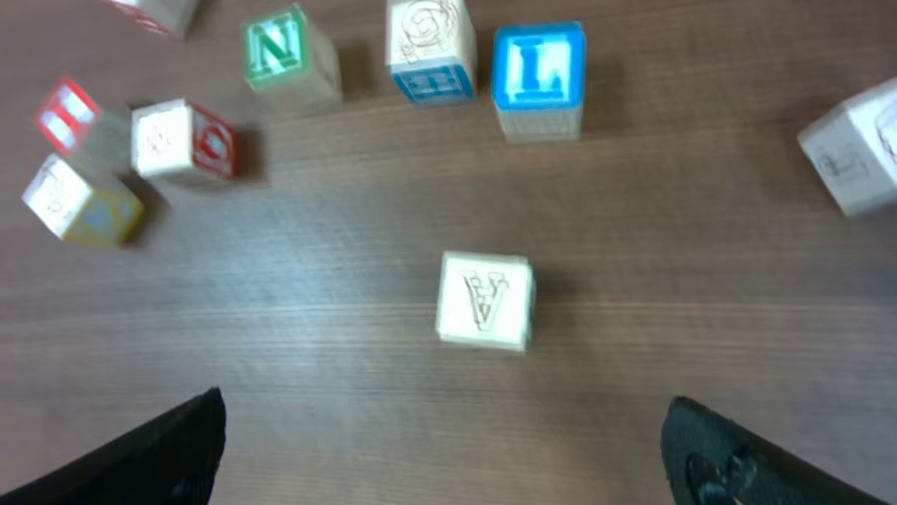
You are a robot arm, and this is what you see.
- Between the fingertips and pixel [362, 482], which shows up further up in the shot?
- The fingertips.
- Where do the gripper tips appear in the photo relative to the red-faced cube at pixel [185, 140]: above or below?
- Below.
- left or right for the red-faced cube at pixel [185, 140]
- Left.
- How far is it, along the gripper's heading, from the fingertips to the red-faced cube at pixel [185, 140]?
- ~5.1 in.
